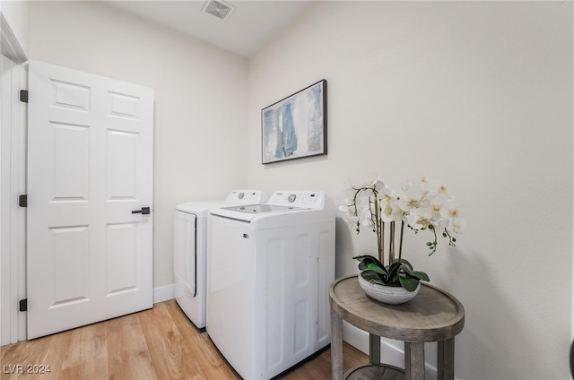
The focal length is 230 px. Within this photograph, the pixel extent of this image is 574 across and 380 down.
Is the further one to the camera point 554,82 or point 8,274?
point 8,274

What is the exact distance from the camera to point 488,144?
1026 millimetres

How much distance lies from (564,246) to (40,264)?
2.86 meters

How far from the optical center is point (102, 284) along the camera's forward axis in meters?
1.84

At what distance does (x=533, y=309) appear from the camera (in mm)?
919

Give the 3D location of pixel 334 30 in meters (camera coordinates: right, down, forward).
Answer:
(0.35, -1.16, 1.71)

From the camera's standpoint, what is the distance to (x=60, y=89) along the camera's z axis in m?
1.69

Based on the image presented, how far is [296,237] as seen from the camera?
1352 millimetres

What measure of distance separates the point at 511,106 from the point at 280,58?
1.84 m

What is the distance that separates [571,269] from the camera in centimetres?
85

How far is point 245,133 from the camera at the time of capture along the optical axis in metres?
2.71

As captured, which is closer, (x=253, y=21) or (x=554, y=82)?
(x=554, y=82)

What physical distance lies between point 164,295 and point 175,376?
1.02 m

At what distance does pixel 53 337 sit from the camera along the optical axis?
1630 mm

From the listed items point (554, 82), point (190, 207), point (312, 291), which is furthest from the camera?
point (190, 207)

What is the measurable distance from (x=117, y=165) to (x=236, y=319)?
1554mm

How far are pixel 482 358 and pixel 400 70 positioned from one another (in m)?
1.49

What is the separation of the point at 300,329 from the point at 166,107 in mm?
2165

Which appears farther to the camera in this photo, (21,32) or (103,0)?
(103,0)

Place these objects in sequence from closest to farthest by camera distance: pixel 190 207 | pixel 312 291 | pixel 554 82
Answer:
pixel 554 82, pixel 312 291, pixel 190 207

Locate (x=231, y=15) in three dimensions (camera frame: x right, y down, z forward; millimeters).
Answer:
(-479, -1514, 2025)

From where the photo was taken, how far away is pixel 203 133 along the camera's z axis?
2414 millimetres

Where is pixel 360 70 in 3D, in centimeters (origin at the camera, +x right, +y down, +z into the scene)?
(48, -79, 154)
